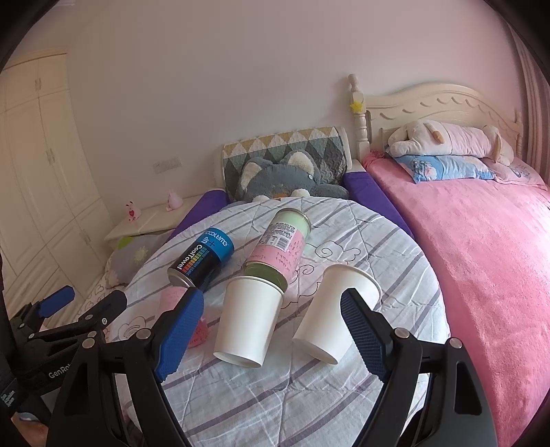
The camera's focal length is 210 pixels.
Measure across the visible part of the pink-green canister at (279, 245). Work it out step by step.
True span ≈ 6.1 cm
Edges: (261, 237), (300, 256)
Span in the image = sqrt((300 - 261)^2 + (256 - 237)^2) = 43 px
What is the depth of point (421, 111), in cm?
87.3
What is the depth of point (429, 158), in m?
0.792
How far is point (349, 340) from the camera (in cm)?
17.0
